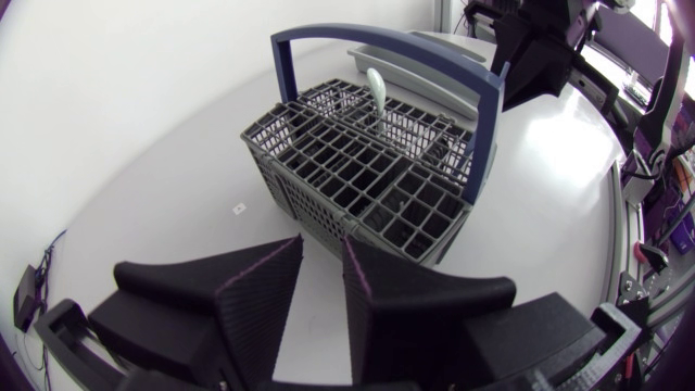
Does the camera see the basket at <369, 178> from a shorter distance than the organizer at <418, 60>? No
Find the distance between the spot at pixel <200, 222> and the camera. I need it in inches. 12.7 in
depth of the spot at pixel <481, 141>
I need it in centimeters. 12.3 cm
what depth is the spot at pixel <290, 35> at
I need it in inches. 7.5 in
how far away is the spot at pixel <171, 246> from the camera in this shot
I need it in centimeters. 29.8 cm
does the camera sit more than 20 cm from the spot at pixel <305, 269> Yes
